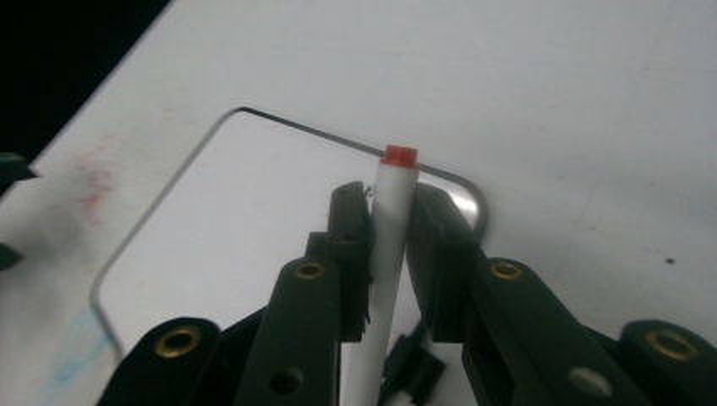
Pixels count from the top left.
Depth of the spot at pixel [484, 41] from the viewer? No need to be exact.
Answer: I'd say 18 centimeters.
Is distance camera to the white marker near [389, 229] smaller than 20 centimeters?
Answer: yes
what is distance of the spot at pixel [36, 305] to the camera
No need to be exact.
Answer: It's 25 centimeters away.
